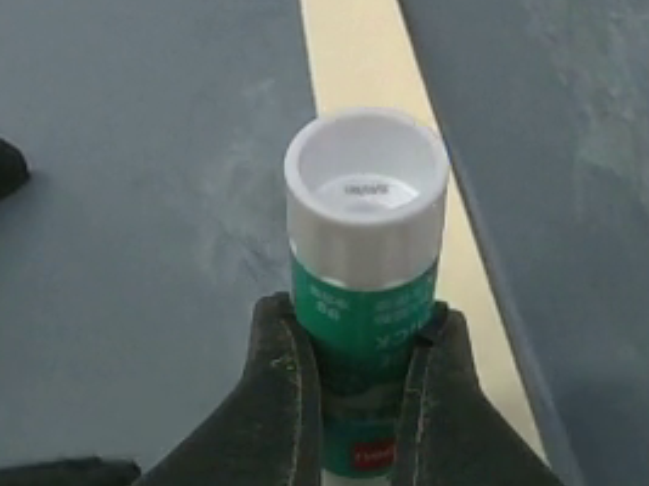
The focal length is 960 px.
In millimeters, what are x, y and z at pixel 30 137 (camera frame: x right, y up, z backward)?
(-69, 25, -233)

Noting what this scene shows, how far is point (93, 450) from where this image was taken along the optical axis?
0.614ft

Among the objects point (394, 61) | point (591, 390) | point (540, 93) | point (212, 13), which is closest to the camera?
point (591, 390)

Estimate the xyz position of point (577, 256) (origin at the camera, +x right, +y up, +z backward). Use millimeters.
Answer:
(47, -2, -173)

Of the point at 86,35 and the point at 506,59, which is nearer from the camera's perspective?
the point at 506,59

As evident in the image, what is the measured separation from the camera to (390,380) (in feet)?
0.372

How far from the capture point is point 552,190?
0.180 m

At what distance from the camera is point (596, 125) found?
0.175 m

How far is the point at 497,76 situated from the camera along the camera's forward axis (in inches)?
7.70

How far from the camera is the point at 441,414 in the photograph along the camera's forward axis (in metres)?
0.101

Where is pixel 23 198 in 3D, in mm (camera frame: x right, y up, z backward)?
(-68, 10, -224)

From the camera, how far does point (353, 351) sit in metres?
0.122

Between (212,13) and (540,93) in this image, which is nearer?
(540,93)

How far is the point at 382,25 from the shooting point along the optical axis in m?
0.217

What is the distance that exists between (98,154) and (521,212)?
0.100 metres

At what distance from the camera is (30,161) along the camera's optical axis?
0.751ft

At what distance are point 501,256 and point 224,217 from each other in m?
0.060

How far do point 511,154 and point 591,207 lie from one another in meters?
0.022

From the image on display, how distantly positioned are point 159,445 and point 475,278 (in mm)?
67

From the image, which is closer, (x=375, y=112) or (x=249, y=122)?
(x=375, y=112)

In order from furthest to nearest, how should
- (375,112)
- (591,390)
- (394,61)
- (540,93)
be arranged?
1. (394,61)
2. (540,93)
3. (591,390)
4. (375,112)

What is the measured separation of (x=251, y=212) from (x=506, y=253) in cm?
5.5
